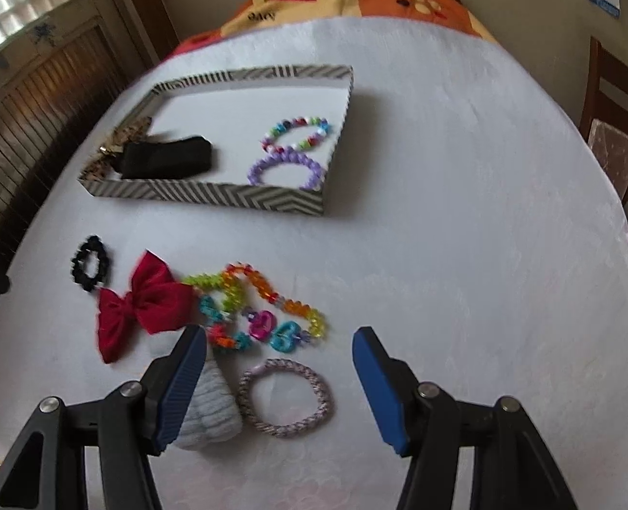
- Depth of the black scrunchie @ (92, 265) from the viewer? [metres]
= 0.257
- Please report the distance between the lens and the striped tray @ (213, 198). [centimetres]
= 26.6
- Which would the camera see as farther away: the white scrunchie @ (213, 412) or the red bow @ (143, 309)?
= red bow
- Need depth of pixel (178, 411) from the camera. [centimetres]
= 7.1
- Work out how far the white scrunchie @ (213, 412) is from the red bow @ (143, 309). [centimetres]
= 10.7
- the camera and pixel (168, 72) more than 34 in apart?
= No.
